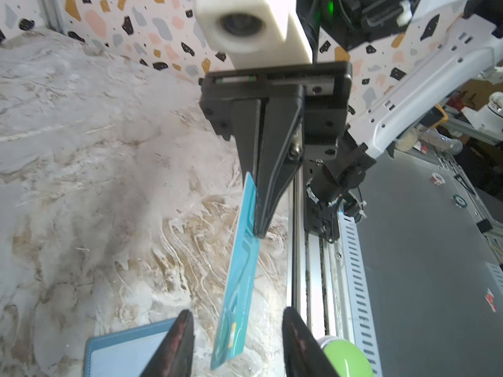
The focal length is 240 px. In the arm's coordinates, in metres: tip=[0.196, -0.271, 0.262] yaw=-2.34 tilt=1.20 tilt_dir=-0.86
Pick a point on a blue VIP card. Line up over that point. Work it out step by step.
Blue VIP card: at (231, 333)
Spot straight below the gripper: (219, 344)
Error right in the image ≈ 0.006 m
Error up in the image ≈ 0.006 m
Image right, in the arm's axes = (cos(yaw), sin(yaw)) = (cos(-2.34), sin(-2.34)) = (-0.696, -0.718)
Image up, in the arm's axes = (-sin(yaw), cos(yaw)) = (0.718, -0.696)
Move = error right × image right + error up × image up = 0.006 × (-0.696, -0.718) + 0.006 × (0.718, -0.696) = (0.000, -0.008) m
New position = tip + move = (0.196, -0.271) + (0.000, -0.008) = (0.196, -0.279) m
Length of the move = √(0.000² + (-0.008)²) = 0.008 m
Lined up already (within 0.02 m)? 0.008 < 0.02, so yes
